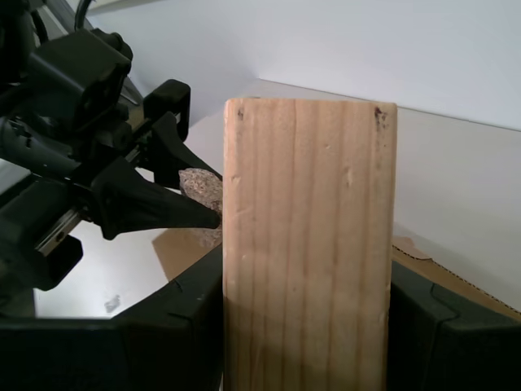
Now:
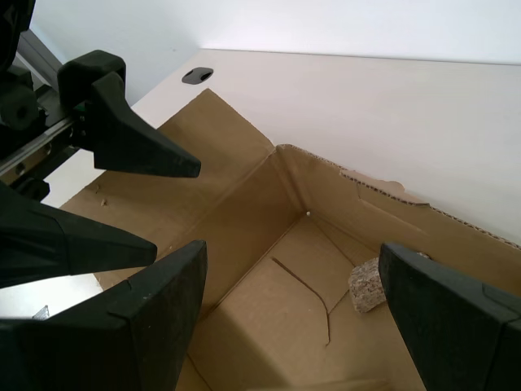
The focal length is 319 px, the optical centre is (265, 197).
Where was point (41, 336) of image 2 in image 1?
on the gripper
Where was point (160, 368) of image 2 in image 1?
on the gripper
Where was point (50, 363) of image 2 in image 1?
on the gripper
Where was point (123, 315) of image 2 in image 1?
on the gripper
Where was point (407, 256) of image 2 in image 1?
on the gripper
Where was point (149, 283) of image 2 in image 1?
on the gripper
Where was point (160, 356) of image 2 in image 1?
on the gripper
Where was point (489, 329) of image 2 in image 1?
on the gripper
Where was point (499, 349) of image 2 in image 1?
on the gripper
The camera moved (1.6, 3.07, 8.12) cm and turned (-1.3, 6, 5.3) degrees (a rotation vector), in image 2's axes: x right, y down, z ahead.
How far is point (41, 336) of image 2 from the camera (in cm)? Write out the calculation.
In image 1: it moves with the camera, so can't triangulate
Estimated depth ≈ 3.9 cm
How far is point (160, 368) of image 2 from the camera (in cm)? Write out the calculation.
In image 1: it moves with the camera, so can't triangulate
Estimated depth ≈ 7.2 cm
